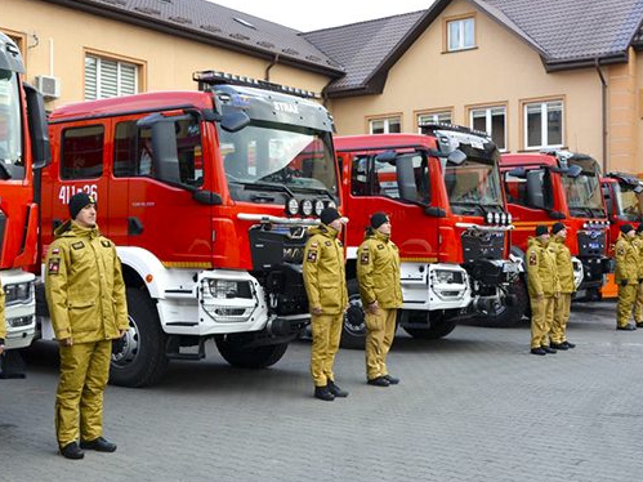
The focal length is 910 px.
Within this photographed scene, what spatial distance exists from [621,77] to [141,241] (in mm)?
19746

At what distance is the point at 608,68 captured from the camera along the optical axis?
2577 cm

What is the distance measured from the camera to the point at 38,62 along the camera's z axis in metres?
18.8

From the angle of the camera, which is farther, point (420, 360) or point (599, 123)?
point (599, 123)

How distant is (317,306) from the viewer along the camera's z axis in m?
8.67

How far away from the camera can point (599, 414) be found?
819 cm

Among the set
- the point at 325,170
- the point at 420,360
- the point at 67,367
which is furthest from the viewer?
the point at 420,360

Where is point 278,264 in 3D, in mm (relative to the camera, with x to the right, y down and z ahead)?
(-429, 240, 9137)

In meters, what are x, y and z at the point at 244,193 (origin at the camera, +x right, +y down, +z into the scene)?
(-0.76, -0.46, 8.95)

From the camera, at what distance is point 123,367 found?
30.2 ft

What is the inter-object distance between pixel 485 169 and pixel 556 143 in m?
14.3

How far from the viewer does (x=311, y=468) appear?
20.3ft

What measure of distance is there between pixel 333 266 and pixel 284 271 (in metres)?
0.60

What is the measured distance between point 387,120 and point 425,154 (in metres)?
17.2

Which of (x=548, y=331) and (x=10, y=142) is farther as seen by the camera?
(x=548, y=331)

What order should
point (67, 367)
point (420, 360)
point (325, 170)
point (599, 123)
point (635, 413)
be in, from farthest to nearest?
point (599, 123), point (420, 360), point (325, 170), point (635, 413), point (67, 367)

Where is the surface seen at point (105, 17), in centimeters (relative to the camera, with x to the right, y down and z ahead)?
(-494, -510, 2056)

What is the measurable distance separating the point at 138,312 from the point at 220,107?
2.20 m

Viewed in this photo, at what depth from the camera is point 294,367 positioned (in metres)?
11.0

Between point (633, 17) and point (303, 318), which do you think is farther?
point (633, 17)

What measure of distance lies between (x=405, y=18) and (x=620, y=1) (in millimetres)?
7598

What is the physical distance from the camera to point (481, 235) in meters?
12.7

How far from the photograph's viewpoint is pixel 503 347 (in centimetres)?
1335
